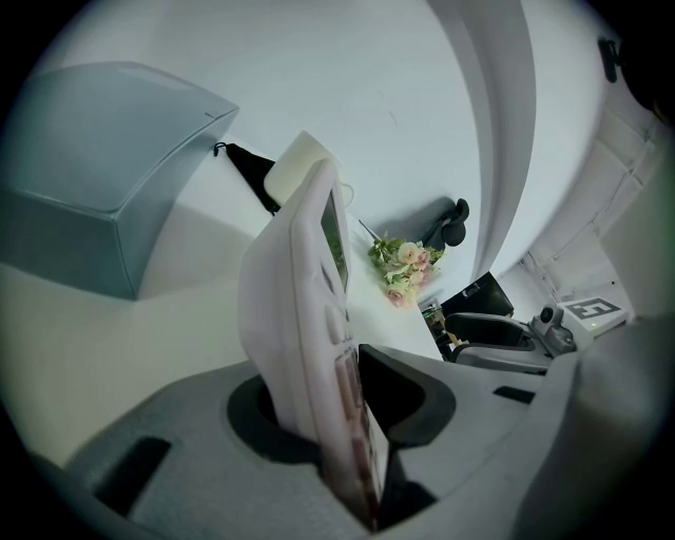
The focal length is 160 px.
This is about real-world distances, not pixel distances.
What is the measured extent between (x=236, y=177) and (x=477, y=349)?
0.32m

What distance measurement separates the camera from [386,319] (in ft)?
0.83

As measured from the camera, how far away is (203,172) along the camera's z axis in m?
0.13

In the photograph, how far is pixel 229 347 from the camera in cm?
8.0

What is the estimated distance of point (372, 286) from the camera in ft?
0.94

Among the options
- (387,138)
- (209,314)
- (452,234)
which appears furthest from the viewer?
(452,234)

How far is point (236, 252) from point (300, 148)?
13.3 cm

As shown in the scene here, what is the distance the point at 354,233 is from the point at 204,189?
1.078 ft

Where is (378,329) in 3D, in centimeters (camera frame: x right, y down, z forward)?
(5.7, 8.9, 21.5)

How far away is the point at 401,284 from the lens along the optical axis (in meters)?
0.29

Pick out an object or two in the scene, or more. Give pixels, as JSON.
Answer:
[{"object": "calculator", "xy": [306, 316]}]

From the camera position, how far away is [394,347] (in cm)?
21.9

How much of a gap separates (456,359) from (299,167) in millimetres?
247

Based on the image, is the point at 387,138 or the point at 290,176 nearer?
the point at 290,176

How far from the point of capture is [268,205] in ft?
0.60

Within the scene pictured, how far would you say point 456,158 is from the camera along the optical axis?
0.46 m

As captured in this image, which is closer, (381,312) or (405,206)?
(381,312)

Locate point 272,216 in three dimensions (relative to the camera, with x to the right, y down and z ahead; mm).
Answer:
(-81, -63, 184)
